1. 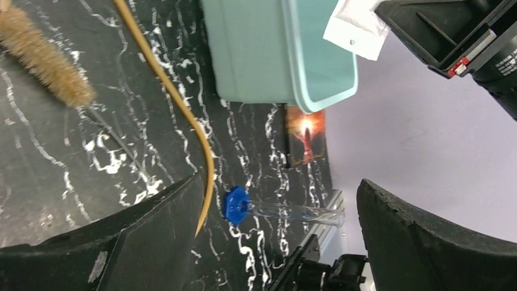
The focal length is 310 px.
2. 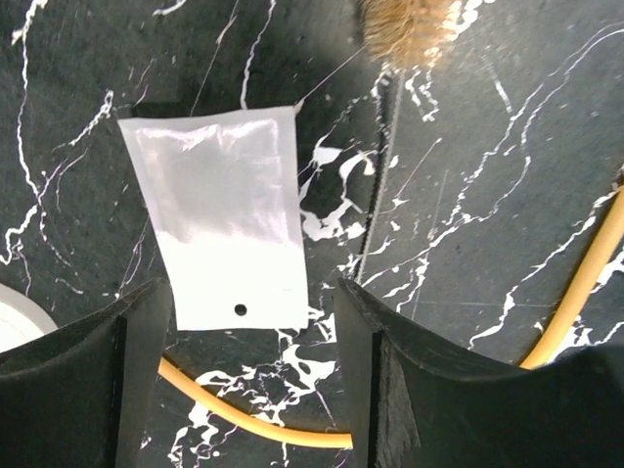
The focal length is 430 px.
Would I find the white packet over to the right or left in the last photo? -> left
